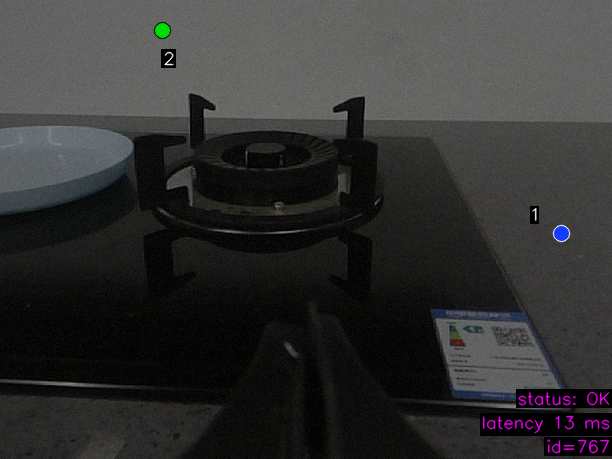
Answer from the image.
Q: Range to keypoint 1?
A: 41.4 centimeters
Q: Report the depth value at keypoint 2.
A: 68.7 centimeters
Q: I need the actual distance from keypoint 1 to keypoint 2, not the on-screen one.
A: 49.6 centimeters
